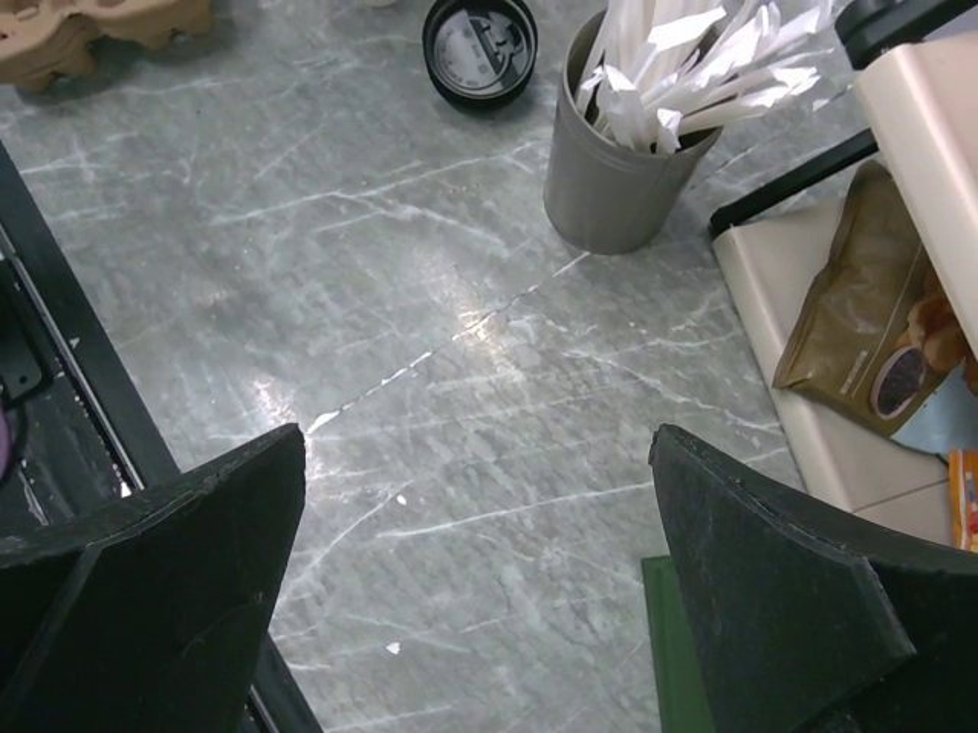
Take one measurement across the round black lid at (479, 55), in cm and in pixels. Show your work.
Physical size: about 9.1 cm
Edge pixels: (424, 55), (535, 55)
Apparent size = 535 - 424 = 111 px
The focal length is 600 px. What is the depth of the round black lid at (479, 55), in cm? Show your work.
Distance = focal length * physical size / apparent size = 600 * 9.1 / 111 = 49.2 cm
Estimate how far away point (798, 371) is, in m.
0.428
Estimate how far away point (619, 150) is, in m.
0.346
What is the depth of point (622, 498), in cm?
45.9
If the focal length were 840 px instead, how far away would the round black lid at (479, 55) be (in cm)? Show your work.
Distance = focal length * physical size / apparent size = 840 * 9.1 / 111 = 68.9 cm
